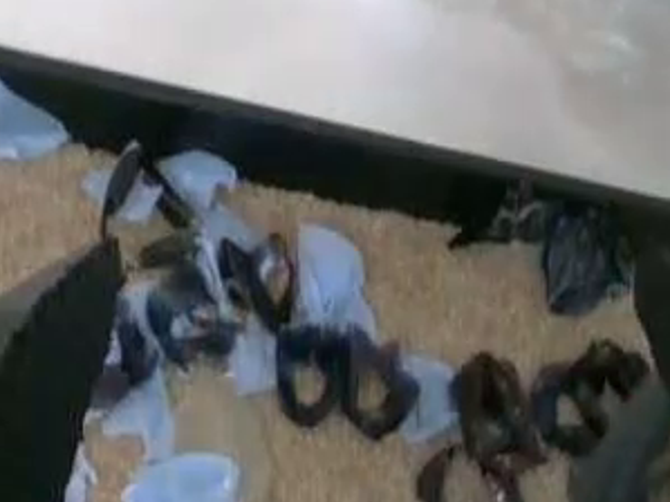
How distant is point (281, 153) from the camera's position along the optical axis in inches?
19.42

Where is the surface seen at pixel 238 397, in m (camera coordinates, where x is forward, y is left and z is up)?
(0.432, 0.058, -0.066)

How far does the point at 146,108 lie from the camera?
464 mm

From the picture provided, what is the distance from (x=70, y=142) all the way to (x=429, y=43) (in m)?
0.238

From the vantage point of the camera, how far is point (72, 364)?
111 millimetres

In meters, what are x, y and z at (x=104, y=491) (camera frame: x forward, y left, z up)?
(0.388, 0.125, -0.098)

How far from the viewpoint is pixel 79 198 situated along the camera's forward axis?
18.28 inches

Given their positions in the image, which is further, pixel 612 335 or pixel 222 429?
pixel 612 335

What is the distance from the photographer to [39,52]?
44.6 centimetres

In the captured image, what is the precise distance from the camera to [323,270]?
18.95 inches

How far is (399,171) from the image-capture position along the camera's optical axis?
20.04 inches

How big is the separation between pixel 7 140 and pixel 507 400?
350 mm

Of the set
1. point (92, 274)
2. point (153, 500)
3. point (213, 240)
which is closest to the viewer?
point (92, 274)

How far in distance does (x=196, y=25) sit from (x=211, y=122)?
5.3 cm

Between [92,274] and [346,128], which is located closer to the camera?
[92,274]

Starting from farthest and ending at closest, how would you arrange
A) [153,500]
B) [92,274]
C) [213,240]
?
[213,240], [153,500], [92,274]

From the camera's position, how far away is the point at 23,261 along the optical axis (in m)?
0.435

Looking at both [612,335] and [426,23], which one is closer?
[426,23]

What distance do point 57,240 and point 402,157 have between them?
9.05 inches

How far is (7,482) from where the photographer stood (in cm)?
9.2

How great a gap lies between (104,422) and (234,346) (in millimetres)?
85

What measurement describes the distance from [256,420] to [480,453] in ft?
0.467

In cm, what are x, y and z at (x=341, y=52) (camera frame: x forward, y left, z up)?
(45.5, -0.4, 9.2)
